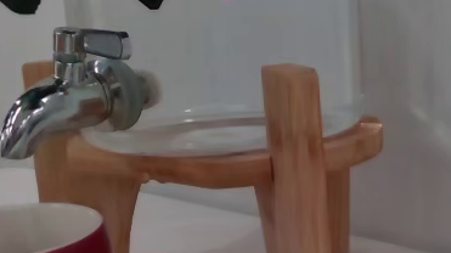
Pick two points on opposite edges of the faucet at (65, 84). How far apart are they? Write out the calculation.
Real size ≈ 4.0 cm
Endpoints: (53, 39), (78, 128)
Size in the image = √((78 − 53)² + (128 − 39)²) = 92 px
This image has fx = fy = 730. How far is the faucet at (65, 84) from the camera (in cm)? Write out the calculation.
Depth = focal length × real size ÷ size in the image = 730 × 4.0 ÷ 92 = 31.7 cm
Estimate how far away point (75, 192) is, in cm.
41.4
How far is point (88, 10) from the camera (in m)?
0.35
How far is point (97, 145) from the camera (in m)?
0.36
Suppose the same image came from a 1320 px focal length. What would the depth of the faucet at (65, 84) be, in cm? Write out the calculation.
Depth = focal length × real size ÷ size in the image = 1320 × 4.0 ÷ 92 = 57.4 cm
